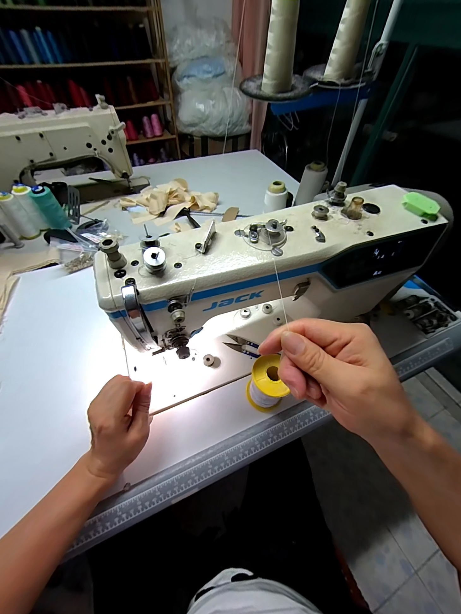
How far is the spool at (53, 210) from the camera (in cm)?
59.2
